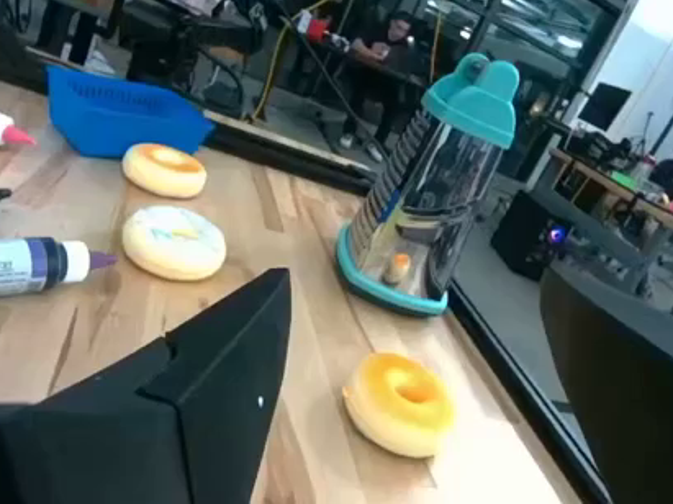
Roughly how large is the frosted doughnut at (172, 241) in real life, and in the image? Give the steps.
True size ≈ 7.7 cm
Edge pixels: (123, 243), (225, 243)
Size in pixels = 225 - 123 = 102 px
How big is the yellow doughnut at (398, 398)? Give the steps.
True size ≈ 7.2 cm
Edge pixels: (353, 376), (447, 433)
Size in pixels = √((447 - 353)² + (433 - 376)²) = 110 px
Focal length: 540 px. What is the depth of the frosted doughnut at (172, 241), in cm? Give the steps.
Depth = focal length × true size / size in pixels = 540 × 7.7 / 102 = 40.8 cm
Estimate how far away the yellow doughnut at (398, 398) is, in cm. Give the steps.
Depth = focal length × true size / size in pixels = 540 × 7.2 / 110 = 35.3 cm
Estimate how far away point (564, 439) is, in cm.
42.7
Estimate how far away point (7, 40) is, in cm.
61.1
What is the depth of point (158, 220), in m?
0.431
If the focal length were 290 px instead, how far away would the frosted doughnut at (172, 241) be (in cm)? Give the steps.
Depth = focal length × true size / size in pixels = 290 × 7.7 / 102 = 21.9 cm
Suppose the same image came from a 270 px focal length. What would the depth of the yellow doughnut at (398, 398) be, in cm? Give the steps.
Depth = focal length × true size / size in pixels = 270 × 7.2 / 110 = 17.7 cm
